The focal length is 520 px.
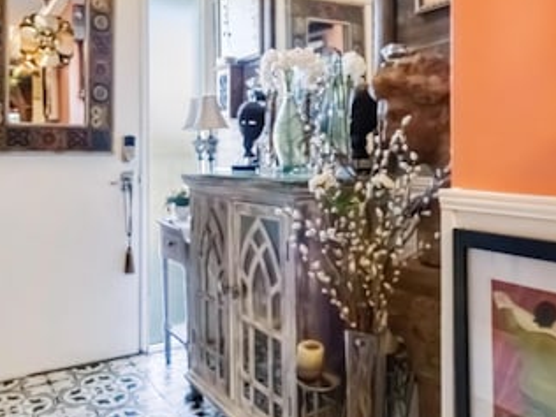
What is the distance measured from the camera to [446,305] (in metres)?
1.06

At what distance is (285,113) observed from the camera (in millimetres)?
2048

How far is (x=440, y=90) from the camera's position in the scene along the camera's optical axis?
4.74ft

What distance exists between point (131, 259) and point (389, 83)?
2.11 m

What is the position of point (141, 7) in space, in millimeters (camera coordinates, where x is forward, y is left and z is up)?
(2953, 822, 1207)

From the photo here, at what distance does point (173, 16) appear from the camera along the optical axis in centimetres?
337

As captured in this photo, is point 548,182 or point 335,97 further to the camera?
point 335,97

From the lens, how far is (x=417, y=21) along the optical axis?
182 cm

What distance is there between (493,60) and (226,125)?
183 cm

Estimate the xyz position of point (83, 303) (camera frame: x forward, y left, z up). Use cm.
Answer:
(295, 114, -55)

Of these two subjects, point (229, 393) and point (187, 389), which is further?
point (187, 389)

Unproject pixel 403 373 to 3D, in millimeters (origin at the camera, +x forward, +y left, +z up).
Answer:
(1630, -363, -484)

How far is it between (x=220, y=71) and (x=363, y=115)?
1.37 metres

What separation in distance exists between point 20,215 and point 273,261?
166cm

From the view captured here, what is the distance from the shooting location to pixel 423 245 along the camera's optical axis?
145cm

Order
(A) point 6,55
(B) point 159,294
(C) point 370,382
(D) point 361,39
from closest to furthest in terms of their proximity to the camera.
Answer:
1. (C) point 370,382
2. (D) point 361,39
3. (A) point 6,55
4. (B) point 159,294

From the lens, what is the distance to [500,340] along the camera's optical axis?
96 cm

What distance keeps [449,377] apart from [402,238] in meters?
0.38

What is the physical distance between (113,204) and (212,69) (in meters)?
1.03

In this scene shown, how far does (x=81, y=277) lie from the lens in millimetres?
2938

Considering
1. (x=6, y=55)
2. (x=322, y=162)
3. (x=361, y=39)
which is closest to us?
(x=322, y=162)

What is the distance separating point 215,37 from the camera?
10.3 feet

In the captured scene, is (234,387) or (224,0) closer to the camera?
(234,387)
